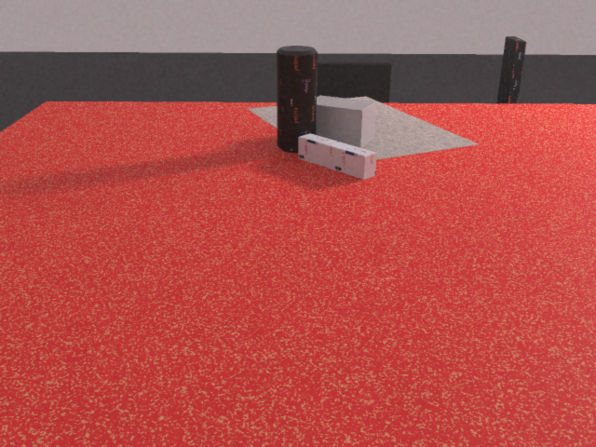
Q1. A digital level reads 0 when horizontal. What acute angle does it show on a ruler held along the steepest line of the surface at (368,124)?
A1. 90 degrees

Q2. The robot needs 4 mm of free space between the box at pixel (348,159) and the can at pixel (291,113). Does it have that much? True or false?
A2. true

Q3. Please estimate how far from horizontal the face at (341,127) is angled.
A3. 90 degrees

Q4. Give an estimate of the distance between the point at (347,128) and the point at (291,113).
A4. 89 mm

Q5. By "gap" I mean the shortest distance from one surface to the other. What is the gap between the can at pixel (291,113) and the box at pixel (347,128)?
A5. 11 mm

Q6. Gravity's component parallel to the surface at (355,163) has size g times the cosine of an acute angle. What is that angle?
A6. 0 degrees

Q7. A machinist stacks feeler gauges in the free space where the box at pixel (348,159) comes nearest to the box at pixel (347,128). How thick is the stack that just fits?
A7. 56 mm

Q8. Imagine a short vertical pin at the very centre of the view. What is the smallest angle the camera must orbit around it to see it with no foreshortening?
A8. 24 degrees

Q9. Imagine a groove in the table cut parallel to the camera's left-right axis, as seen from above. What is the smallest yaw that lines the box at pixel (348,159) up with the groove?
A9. 45 degrees

